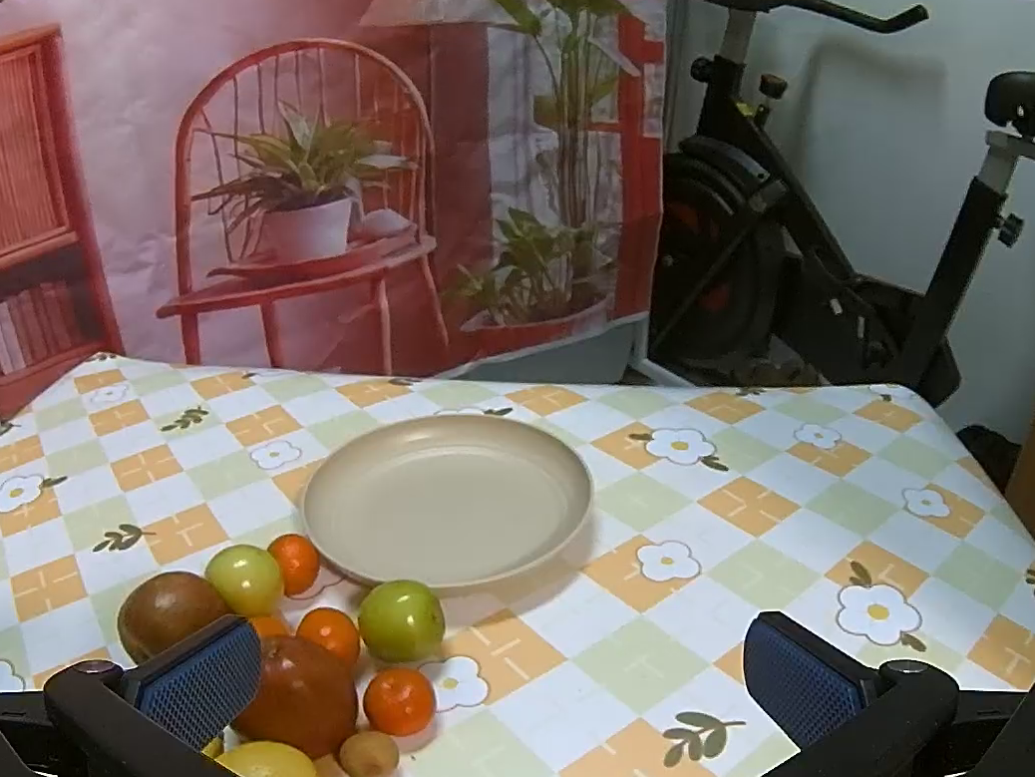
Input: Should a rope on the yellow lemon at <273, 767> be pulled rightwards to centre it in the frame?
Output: yes
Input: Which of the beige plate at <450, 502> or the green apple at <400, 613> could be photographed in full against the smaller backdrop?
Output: the green apple
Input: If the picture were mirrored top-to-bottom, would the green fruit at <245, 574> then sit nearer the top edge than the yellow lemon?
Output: no
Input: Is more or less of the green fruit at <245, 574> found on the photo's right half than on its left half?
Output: less
